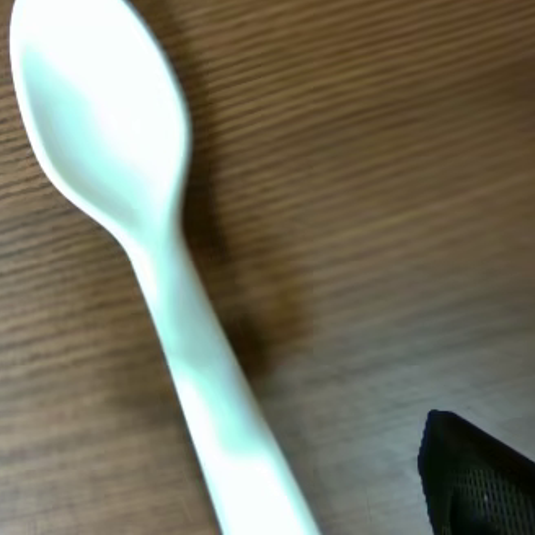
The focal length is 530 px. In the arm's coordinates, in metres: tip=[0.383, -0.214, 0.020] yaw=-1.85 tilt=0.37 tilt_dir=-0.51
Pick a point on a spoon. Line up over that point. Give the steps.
Spoon: pixel (95, 80)
Where the gripper would land: (194, 386)
Error right in the picture ≈ -0.021 m
Error up in the picture ≈ 0.068 m
Picture right, in the arm's axes = (cos(yaw), sin(yaw)) = (cos(-1.85), sin(-1.85)) = (-0.276, -0.961)
Picture up, in the arm's axes = (-sin(yaw), cos(yaw)) = (0.961, -0.276)
Move = error right * picture right + error up * picture up = -0.021 * (-0.276, -0.961) + 0.068 * (0.961, -0.276) = (0.071, 0.001) m
New position = tip + move = (0.383, -0.214) + (0.071, 0.001) = (0.454, -0.213) m
Length of the move = sqrt(0.071^2 + 0.001^2) = 0.071 m
Lined up to begin with (within 0.02 m)? 0.071 >= 0.02, so no
